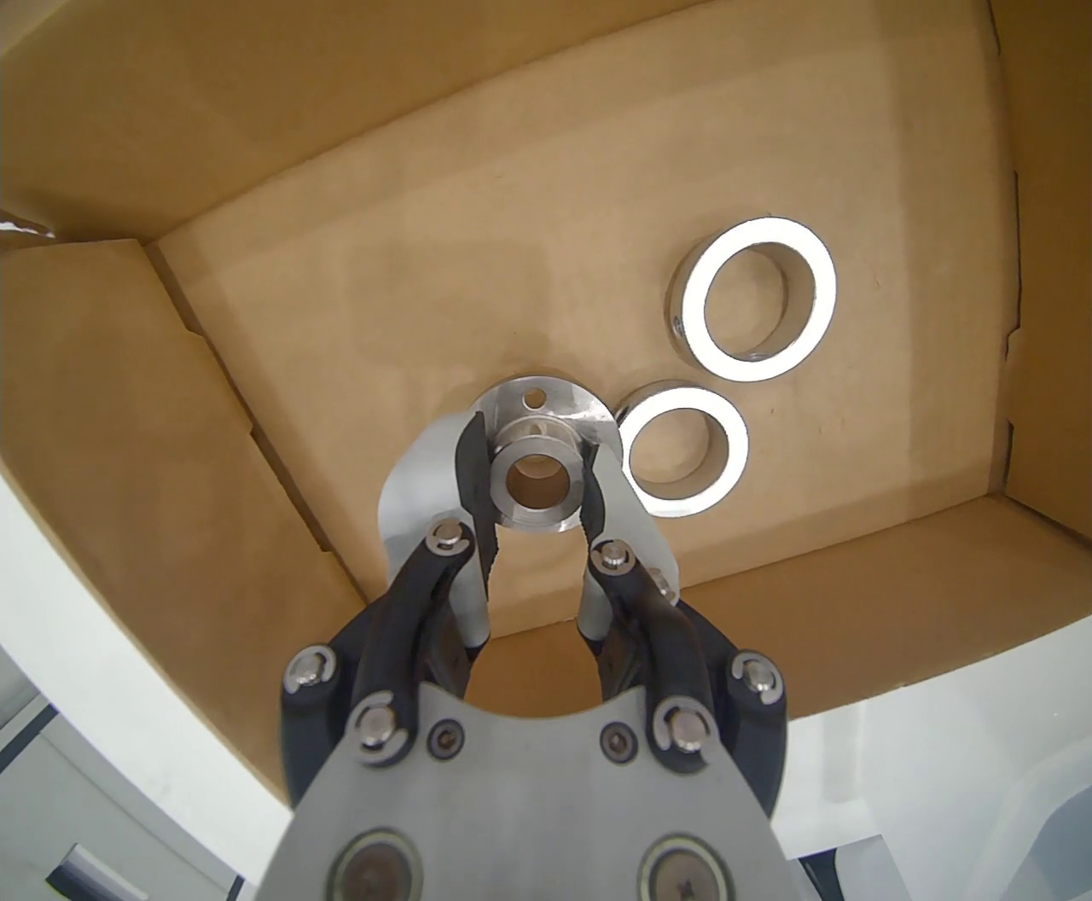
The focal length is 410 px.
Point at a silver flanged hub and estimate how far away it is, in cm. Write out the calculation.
Location: (540, 421)
Edges: (537, 376), (568, 529)
Apparent span = √((568 - 537)² + (529 - 376)²) = 156 px
Real span ≈ 5.3 cm
Depth = focal length · real span / apparent span = 410 · 5.3 / 156 = 13.9 cm
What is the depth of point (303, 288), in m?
0.139
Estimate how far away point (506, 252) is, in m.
0.135
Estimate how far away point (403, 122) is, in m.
0.121
